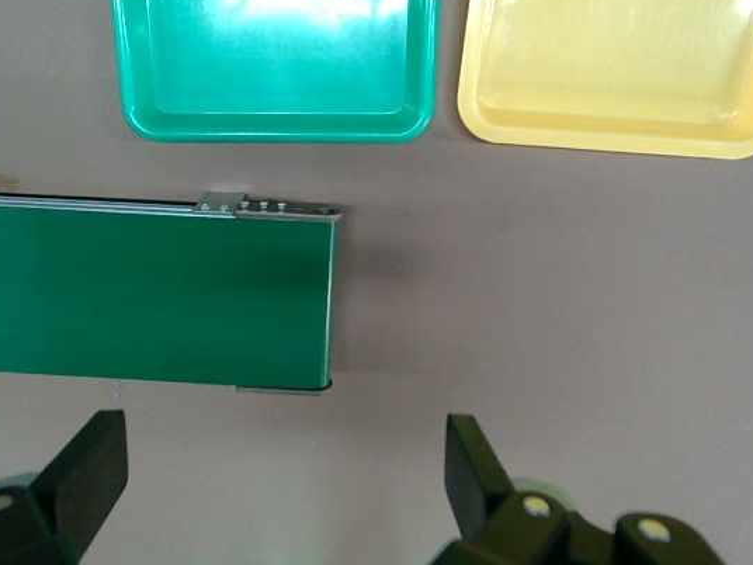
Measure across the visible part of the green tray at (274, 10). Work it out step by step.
True size ~ 25.0 cm
Edge pixels: (113, 16), (436, 16)
Size in pixels = 436 - 113 = 323 px
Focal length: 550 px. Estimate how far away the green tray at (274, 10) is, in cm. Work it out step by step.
Distance from the camera = focal length * true size / size in pixels = 550 * 25.0 / 323 = 42.6 cm
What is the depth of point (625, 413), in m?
0.54
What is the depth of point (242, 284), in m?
0.44
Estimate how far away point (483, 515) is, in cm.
11.3
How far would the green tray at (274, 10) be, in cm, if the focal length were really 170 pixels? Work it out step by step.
Distance from the camera = focal length * true size / size in pixels = 170 * 25.0 / 323 = 13.2 cm
